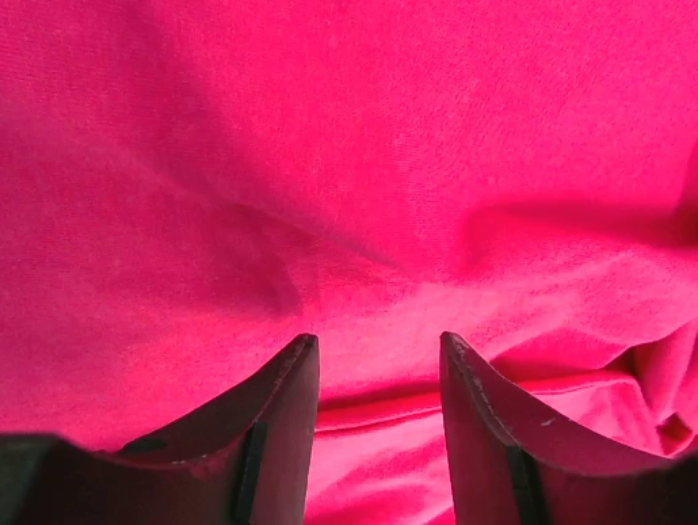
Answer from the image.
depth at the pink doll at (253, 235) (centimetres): Not in frame.
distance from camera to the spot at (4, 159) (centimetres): 10.5
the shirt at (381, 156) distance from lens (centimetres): 12.4
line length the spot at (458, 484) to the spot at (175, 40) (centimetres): 10.5
